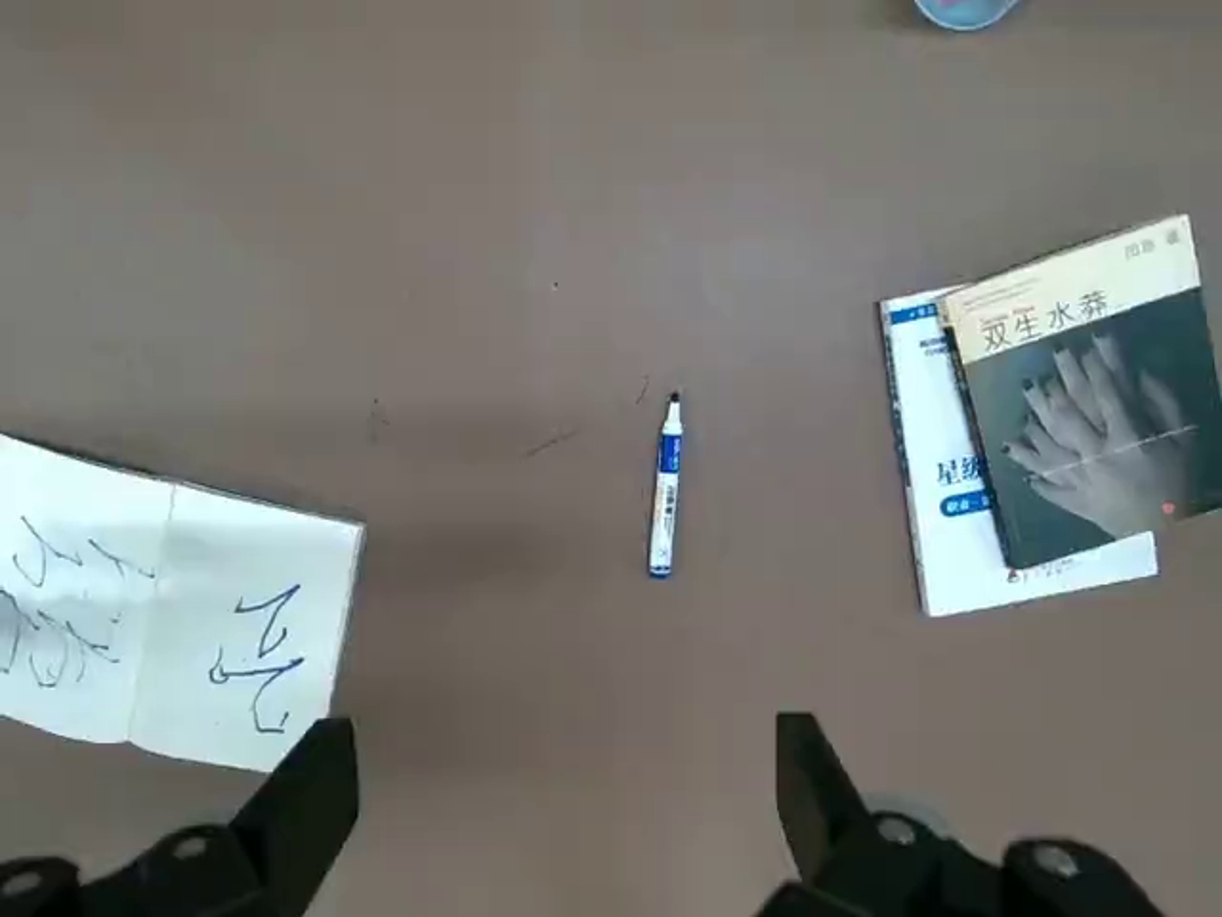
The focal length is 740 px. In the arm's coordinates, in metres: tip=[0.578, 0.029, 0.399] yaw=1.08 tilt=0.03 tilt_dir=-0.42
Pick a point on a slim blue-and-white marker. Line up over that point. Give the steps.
Slim blue-and-white marker: at (673, 428)
Spot straight below the gripper: (602, 460)
Gap right in the picture: about 0.051 m
Gap up in the picture: about 0.024 m
Picture right, in the arm's axes = (cos(yaw), sin(yaw)) = (cos(1.08), sin(1.08)) = (0.471, 0.882)
Picture up, in the arm's axes = (-sin(yaw), cos(yaw)) = (-0.882, 0.471)
Move = gap right * picture right + gap up * picture up = 0.051 * (0.471, 0.882) + 0.024 * (-0.882, 0.471) = (0.003, 0.056) m
Goal = tip + move = (0.578, 0.029) + (0.003, 0.056) = (0.581, 0.085) m
Distance to move = sqrt(0.003^2 + 0.056^2) = 0.056 m
Lined up before moving (within 0.02 m)? 0.056 >= 0.02, so no
